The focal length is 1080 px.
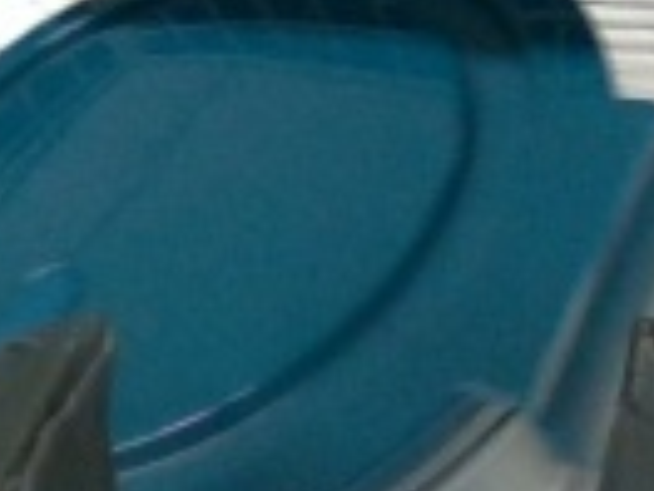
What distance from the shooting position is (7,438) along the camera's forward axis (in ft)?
0.254

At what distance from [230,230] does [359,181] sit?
0.89 inches

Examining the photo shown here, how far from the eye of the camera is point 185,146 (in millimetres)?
199

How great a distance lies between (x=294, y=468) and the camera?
13.6 cm

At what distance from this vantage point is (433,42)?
196 mm

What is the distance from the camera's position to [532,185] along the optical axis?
16.3 centimetres

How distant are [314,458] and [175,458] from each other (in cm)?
2.0

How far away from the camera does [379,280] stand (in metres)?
0.159

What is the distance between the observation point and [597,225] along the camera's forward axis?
0.152 meters

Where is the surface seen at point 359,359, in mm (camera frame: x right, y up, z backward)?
(4, -16, -151)

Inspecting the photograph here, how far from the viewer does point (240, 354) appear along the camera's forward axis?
0.159m

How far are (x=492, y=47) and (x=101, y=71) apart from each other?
81 millimetres

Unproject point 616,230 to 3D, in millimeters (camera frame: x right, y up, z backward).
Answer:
(39, 2, -149)

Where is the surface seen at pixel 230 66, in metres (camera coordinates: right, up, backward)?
(-0.019, 0.034, -0.211)

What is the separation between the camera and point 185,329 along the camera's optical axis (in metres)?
0.166

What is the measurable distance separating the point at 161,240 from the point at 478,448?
0.070 meters
